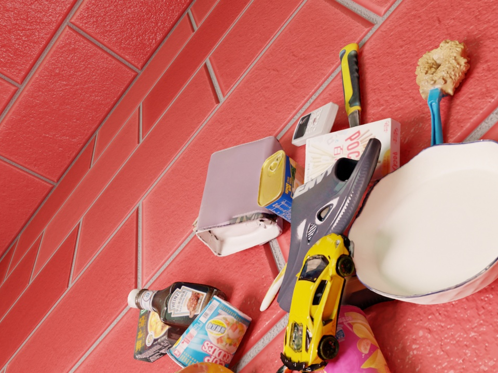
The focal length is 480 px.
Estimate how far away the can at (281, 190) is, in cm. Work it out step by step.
Edges: (283, 150), (268, 209)
True span across the view ≈ 10.0 cm
Span in pixels = sqrt((283 - 268)^2 + (209 - 150)^2) = 61 px
Depth = focal length * true span / span in pixels = 480 * 10.0 / 61 = 78.7 cm
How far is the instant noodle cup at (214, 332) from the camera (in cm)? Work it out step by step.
Edges: (232, 305), (180, 367)
True span across the view ≈ 12.4 cm
Span in pixels = sqrt((232 - 180)^2 + (367 - 305)^2) = 81 px
Depth = focal length * true span / span in pixels = 480 * 12.4 / 81 = 73.5 cm
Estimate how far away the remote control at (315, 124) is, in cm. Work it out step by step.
Edges: (291, 143), (338, 105)
True span across the view ≈ 10.6 cm
Span in pixels = sqrt((338 - 291)^2 + (143 - 105)^2) = 60 px
Depth = focal length * true span / span in pixels = 480 * 10.6 / 60 = 84.8 cm
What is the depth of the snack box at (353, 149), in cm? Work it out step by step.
Edges: (305, 152), (399, 148)
True span across the view ≈ 13.7 cm
Span in pixels = sqrt((399 - 305)^2 + (152 - 148)^2) = 94 px
Depth = focal length * true span / span in pixels = 480 * 13.7 / 94 = 70.0 cm
